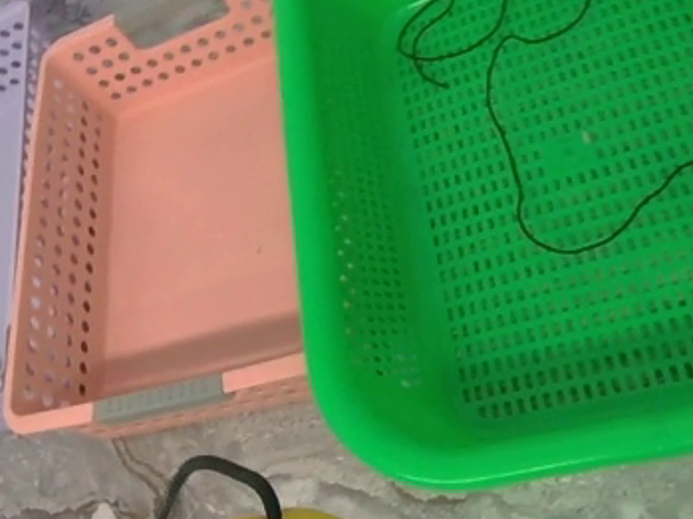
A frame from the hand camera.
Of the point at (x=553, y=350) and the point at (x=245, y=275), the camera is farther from the point at (x=245, y=275).
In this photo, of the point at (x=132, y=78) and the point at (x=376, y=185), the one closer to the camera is the point at (x=376, y=185).
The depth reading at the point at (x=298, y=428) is 448 mm.
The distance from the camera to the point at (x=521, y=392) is 406 mm.
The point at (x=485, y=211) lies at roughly 453 mm from the camera.
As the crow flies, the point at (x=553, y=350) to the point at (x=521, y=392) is 27 mm.
